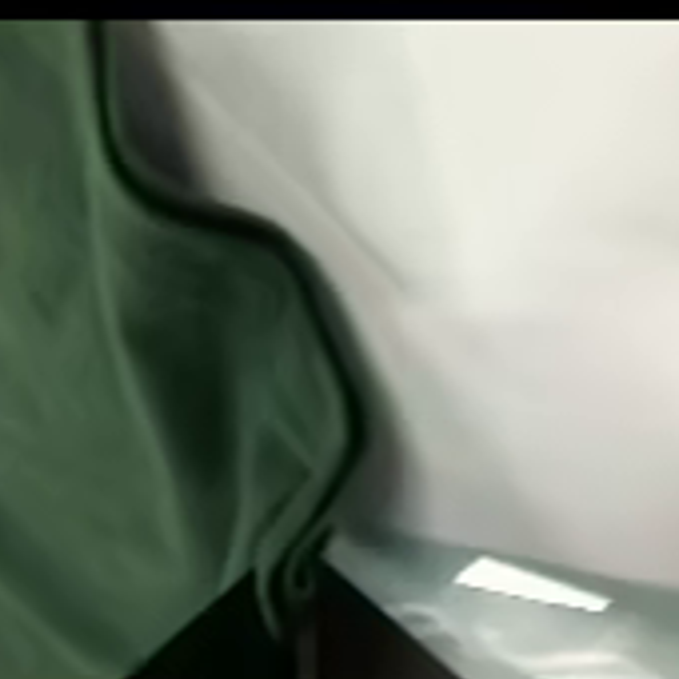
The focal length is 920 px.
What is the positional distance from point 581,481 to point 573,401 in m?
0.014

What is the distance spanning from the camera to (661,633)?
0.466ft

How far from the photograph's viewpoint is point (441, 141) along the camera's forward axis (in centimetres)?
13.1

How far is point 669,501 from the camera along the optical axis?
131mm

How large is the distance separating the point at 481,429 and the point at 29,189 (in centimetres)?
10.3

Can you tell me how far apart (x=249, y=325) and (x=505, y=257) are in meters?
0.056

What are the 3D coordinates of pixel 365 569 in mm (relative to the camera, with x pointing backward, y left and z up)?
(-183, -5, -46)

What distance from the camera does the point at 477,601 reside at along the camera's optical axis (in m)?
0.166

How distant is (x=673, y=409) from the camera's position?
0.125 meters

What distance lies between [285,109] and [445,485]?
0.224ft

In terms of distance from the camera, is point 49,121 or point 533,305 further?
point 49,121

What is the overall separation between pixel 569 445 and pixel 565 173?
0.042 metres

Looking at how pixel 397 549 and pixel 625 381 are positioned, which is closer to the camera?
pixel 625 381

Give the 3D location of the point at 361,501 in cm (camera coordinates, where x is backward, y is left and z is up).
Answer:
(-17.4, -0.4, -3.1)

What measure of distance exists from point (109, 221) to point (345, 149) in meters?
0.053

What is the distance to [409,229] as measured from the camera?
0.462 ft

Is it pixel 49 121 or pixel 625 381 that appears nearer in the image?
pixel 625 381

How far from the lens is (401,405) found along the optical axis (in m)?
0.158

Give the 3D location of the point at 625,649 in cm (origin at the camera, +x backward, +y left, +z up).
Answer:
(-14.8, -4.6, -5.0)

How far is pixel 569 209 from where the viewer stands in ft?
0.401

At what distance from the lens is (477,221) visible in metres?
0.132
